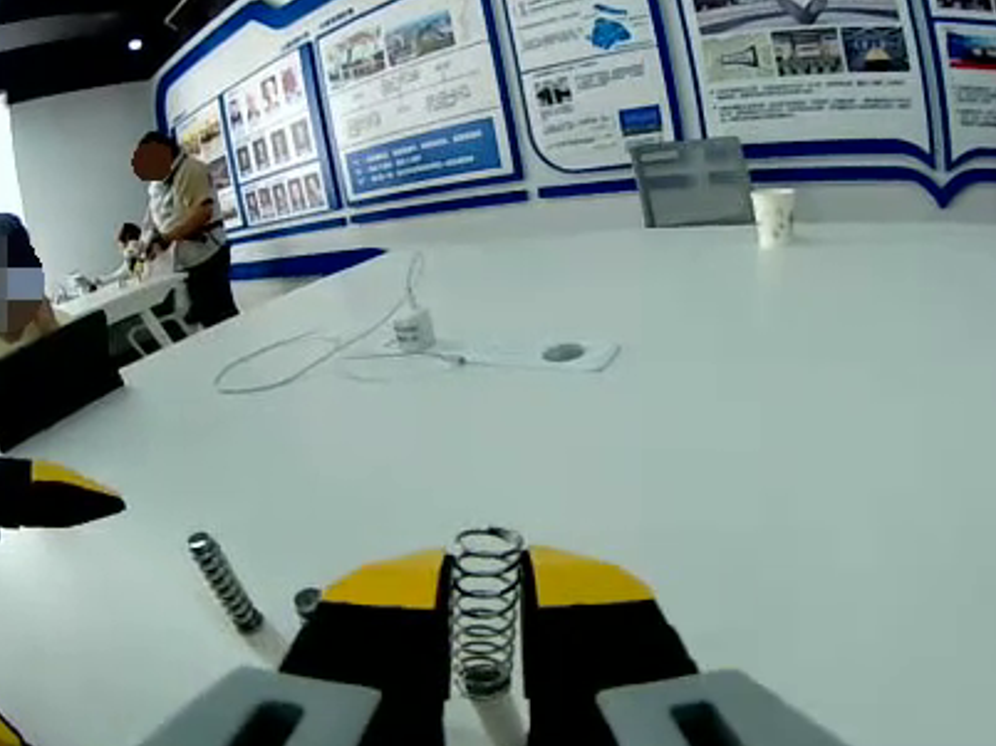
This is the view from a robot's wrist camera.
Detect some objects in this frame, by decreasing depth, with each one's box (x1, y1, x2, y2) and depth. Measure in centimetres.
- gray office chair: [111, 285, 198, 369]; 192.8 cm
- gray office chair: [632, 139, 753, 228]; 171.0 cm
- white paper cup: [751, 188, 795, 248]; 68.1 cm
- white power adapter: [394, 305, 436, 354]; 53.6 cm
- white power strip: [429, 340, 619, 372]; 47.1 cm

